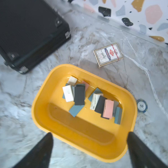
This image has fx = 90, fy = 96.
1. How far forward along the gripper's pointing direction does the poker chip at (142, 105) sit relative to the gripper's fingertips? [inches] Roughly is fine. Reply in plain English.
To be level with the poker chip at (142, 105), the gripper must still advance 7in.
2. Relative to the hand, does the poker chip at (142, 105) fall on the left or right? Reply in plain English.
To reach the poker chip at (142, 105), the hand has to go right.
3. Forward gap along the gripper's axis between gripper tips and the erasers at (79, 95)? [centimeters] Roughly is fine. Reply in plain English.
Ignoring sideways offset, the erasers at (79, 95) is ahead of the fingertips along the gripper's axis by 15cm.
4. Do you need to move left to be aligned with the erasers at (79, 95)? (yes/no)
yes
